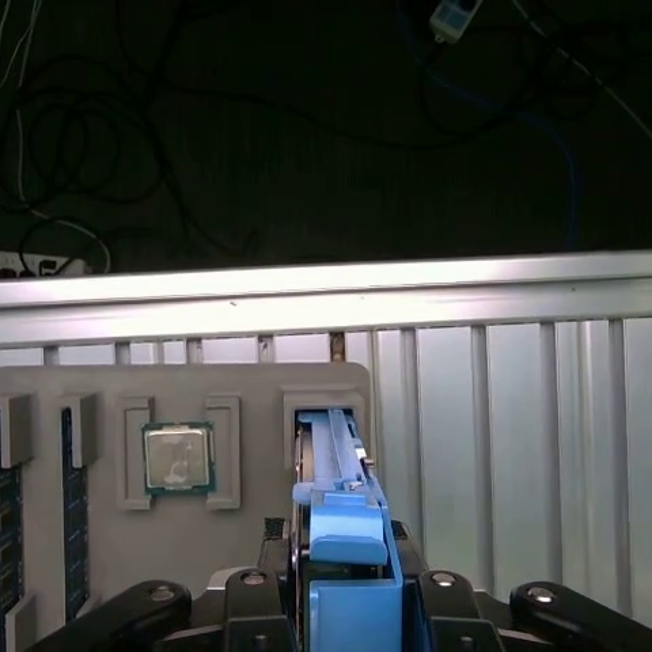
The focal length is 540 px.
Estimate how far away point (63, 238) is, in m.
1.11
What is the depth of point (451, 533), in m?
0.31
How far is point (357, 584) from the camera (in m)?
0.12
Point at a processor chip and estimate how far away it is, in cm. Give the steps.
Location: (178, 458)
Edges: (145, 459), (213, 457)
Span in pixels = sqrt((213 - 145)**2 + (459 - 457)**2) = 68 px
Actual span ~ 3.6 cm
Depth = focal length * actual span / span in pixels = 540 * 3.6 / 68 = 28.6 cm
